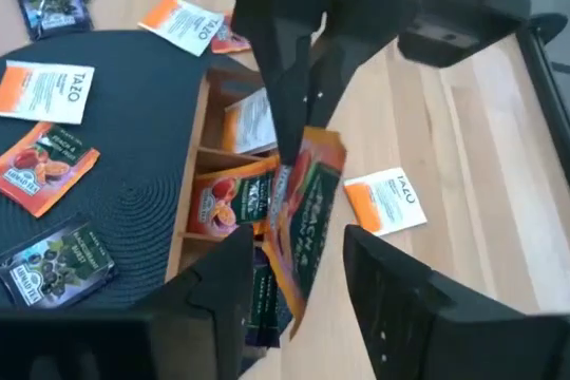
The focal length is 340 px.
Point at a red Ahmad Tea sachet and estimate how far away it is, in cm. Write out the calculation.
Location: (36, 170)
Endpoints: (9, 196), (71, 134)
Apparent size = sqrt((71 - 9)^2 + (196 - 134)^2) = 88 px
Real size ≈ 7.5 cm
Distance = focal length * real size / apparent size = 340 * 7.5 / 88 = 29.0 cm
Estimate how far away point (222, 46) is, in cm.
40.6
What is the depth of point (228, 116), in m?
0.350
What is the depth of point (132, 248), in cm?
30.0
